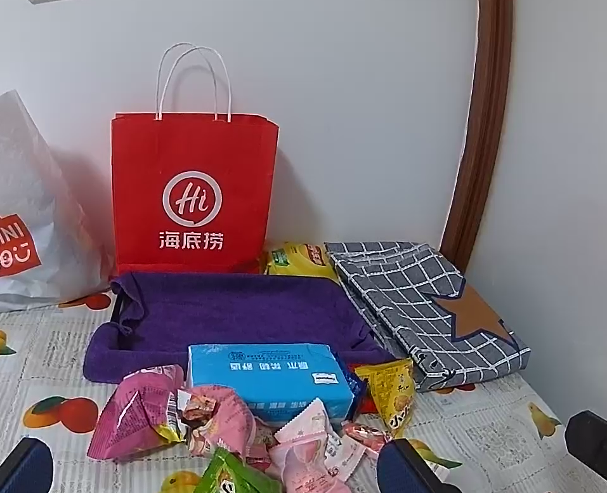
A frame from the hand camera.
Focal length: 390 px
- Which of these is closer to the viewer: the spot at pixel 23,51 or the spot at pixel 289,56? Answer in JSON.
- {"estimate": "spot at pixel 23,51"}
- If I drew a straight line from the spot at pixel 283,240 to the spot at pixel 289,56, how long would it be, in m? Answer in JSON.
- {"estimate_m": 0.344}
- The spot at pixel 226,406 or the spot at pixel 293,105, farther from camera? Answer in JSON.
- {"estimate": "spot at pixel 293,105"}
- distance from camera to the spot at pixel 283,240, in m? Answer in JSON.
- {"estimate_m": 0.744}
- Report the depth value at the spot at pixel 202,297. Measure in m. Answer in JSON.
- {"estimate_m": 0.571}
